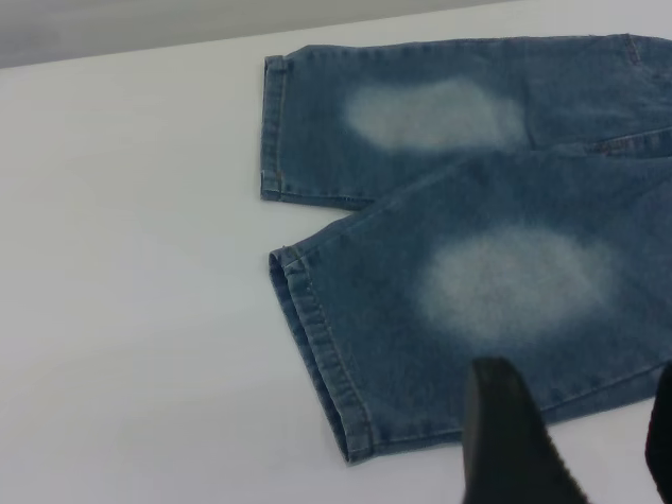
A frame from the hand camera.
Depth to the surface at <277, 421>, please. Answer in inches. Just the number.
17.2
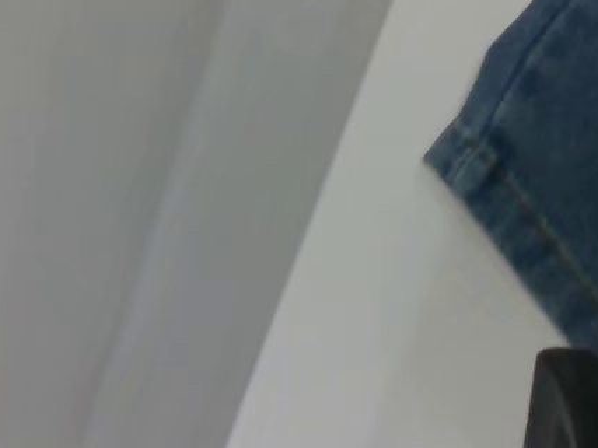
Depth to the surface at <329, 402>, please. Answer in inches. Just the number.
12.3
